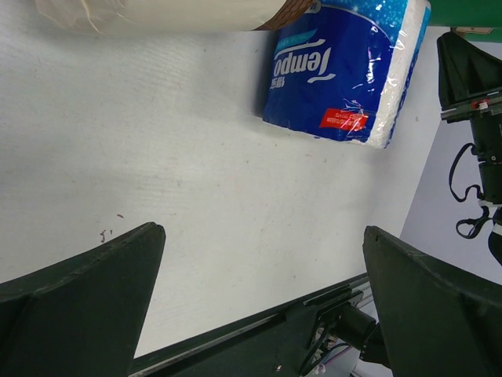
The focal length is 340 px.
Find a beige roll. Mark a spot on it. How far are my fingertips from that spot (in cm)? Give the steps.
Where the fingertips would meet: at (261, 231), depth ≈ 14.9 cm
Beige roll: at (119, 17), depth ≈ 11.2 cm
Forward = object depth − fingertip depth = 11.2 − 14.9 = -3.7 cm
Right of the fingertips ≈ -4.6 cm
Down from the fingertips ≈ -7.5 cm
Distance = √(forward² + right² + down²) = √((-3.7)² + (-4.6)² + (-7.5)²) = 9.5 cm
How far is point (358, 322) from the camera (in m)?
0.59
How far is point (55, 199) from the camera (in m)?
0.19
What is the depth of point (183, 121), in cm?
23.6
